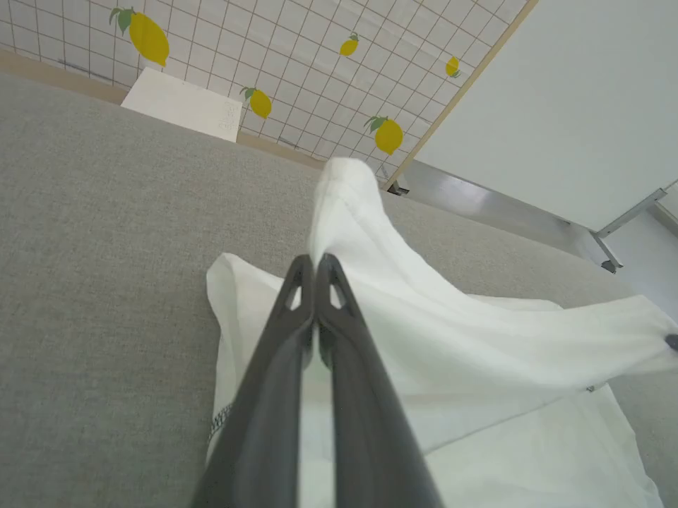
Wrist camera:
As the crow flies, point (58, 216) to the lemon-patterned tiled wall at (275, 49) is 26.2 in.
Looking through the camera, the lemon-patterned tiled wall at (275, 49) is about 28.2 in away.
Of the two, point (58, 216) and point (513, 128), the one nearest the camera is point (58, 216).
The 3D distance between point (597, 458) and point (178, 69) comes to 35.8 in.
